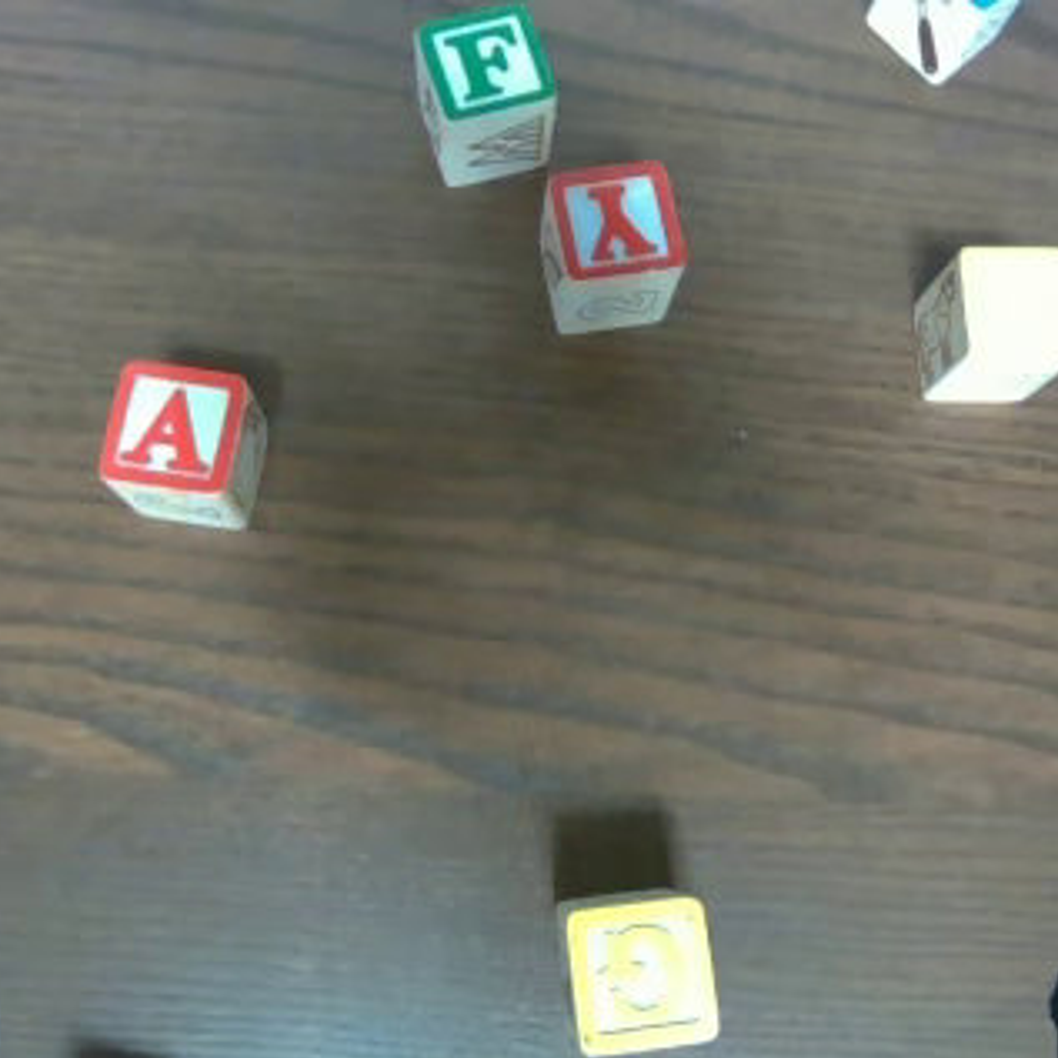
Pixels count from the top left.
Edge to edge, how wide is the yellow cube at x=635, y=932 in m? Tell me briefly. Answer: It's about 0.029 m across.
